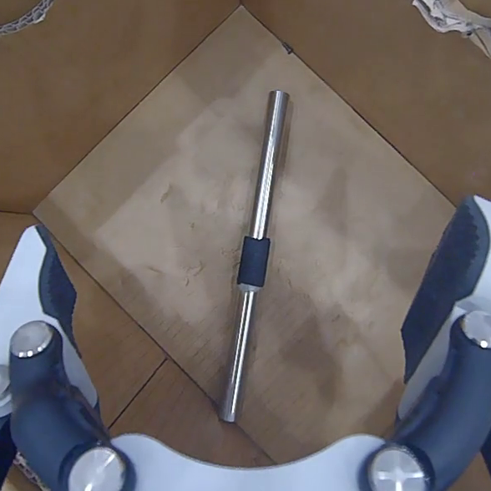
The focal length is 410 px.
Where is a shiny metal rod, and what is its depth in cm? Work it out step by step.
Pixel: (275, 103)
Opposite edges: (230, 422), (277, 90)
Span in the image = sqrt((277 - 230)^2 + (422 - 90)^2) = 335 px
Actual span: about 22.9 cm
Distance from the camera = focal length * actual span / span in the image = 410 * 22.9 / 335 = 28.0 cm
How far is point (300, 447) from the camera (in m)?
0.28
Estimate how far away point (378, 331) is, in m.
0.29
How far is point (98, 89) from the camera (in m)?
0.25
